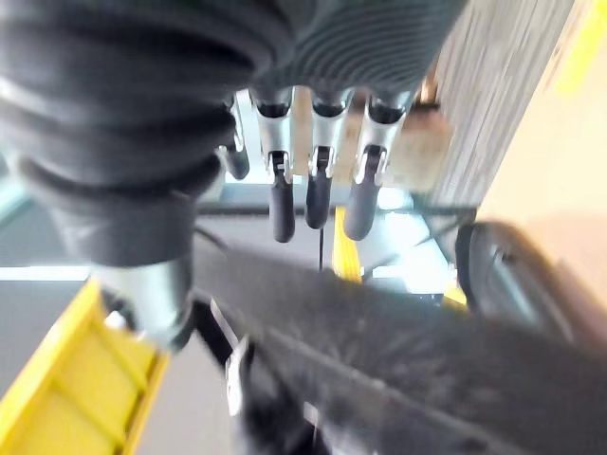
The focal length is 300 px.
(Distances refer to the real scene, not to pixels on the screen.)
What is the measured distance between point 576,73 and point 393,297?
44.2 cm

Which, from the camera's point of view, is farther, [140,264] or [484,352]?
[484,352]

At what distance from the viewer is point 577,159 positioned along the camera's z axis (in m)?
0.343

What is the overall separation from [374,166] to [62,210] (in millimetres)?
146

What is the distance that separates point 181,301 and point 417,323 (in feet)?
0.271

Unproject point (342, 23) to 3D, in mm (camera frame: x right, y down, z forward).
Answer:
(13, -54, 75)

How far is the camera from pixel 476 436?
82 mm

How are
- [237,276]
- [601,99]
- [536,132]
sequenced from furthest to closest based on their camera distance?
[536,132] → [601,99] → [237,276]

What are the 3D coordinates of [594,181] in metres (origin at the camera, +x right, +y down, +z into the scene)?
(0.328, -0.065, 0.318)

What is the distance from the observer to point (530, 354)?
9.0 centimetres

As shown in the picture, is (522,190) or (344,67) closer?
(344,67)

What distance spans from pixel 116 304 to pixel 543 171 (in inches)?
20.04

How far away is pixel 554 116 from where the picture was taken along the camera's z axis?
384 millimetres

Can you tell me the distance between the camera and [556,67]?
38.4 cm

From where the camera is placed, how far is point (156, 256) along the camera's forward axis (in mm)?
73

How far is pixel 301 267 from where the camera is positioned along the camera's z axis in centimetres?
12.8

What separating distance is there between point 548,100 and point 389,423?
49.7 cm

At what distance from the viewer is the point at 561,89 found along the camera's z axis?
37.6cm

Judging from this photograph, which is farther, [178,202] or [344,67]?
[344,67]

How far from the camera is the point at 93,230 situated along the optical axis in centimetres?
6.4

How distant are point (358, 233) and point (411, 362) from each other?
4.45 inches

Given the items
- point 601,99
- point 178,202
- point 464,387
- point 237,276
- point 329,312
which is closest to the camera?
point 178,202

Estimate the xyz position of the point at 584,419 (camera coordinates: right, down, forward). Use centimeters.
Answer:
(7.7, 4.6, 7.6)
